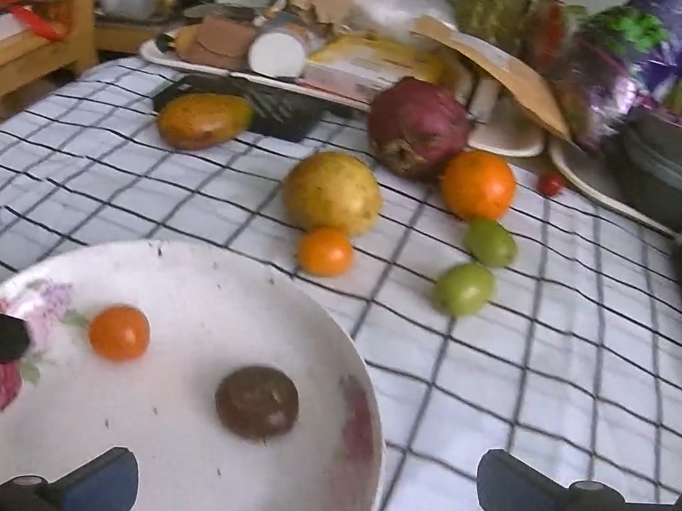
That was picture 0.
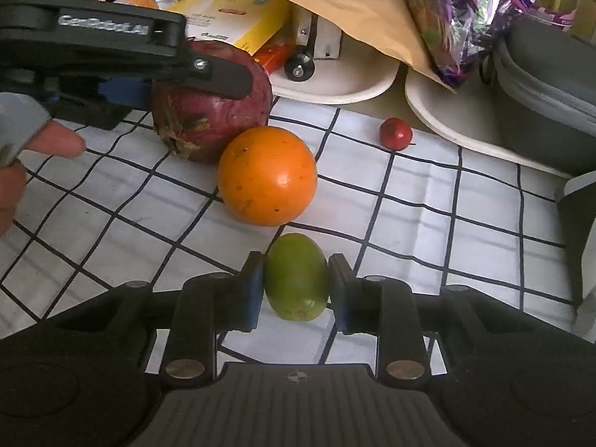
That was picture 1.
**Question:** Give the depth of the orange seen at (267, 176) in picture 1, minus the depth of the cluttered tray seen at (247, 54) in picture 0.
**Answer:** -277 mm

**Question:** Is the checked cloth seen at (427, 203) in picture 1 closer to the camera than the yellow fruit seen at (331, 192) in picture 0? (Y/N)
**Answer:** Y

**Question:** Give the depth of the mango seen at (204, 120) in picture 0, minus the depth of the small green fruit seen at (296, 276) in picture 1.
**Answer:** 230 mm

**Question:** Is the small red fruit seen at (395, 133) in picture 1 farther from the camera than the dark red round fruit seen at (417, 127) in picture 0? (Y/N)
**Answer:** N

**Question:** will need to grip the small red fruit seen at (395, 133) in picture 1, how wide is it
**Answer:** 23 mm

